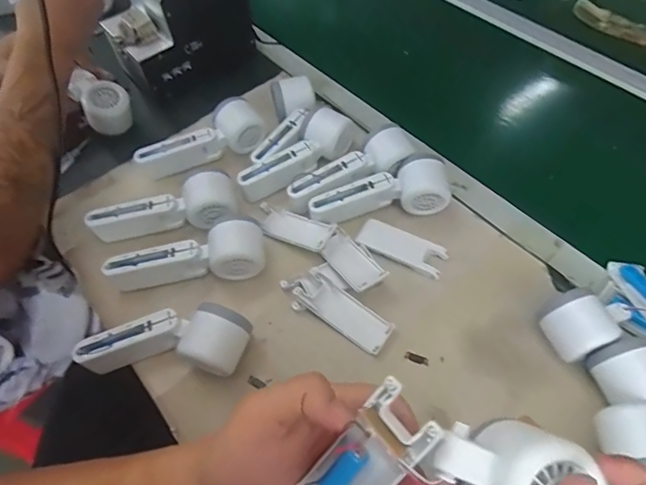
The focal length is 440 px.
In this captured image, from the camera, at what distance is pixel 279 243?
50.3 cm

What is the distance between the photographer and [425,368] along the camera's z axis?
435 millimetres

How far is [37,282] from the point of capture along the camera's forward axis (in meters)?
0.661

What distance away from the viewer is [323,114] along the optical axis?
55.7cm

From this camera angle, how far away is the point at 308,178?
52.5 centimetres

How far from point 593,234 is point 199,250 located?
49.7 cm

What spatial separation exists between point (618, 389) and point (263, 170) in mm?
422

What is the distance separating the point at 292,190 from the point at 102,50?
1.736 feet

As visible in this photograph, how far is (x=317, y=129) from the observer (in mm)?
556

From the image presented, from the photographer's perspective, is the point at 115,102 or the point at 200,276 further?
the point at 115,102

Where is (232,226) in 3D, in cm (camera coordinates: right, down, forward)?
(-9.5, -1.7, 45.8)

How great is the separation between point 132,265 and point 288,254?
168 mm

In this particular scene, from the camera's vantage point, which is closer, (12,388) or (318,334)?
(318,334)

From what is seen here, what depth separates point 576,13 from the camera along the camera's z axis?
754mm

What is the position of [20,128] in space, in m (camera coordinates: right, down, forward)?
(-0.318, -0.120, 0.462)

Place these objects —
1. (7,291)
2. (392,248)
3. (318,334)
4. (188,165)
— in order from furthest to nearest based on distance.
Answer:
(7,291) > (188,165) > (392,248) > (318,334)

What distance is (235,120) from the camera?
57.6cm

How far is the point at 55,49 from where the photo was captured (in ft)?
1.495

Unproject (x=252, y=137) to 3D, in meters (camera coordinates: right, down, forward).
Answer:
(-0.094, -0.140, 0.585)

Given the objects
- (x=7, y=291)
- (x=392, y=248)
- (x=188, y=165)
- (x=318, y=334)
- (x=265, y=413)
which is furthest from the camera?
(x=7, y=291)

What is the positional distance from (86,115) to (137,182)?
4.91 inches

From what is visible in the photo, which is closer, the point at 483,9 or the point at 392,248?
the point at 392,248

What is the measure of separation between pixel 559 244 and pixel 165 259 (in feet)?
1.442
